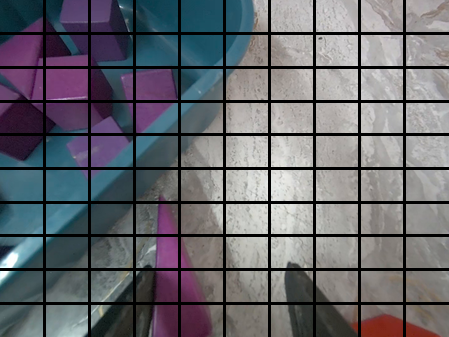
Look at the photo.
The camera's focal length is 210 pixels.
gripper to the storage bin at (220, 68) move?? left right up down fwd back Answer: Left by 0.1 inches, up by 3.1 inches, forward by 1.0 inches.
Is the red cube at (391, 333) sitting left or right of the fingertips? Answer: Right.
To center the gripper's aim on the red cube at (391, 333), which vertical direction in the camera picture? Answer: Down.
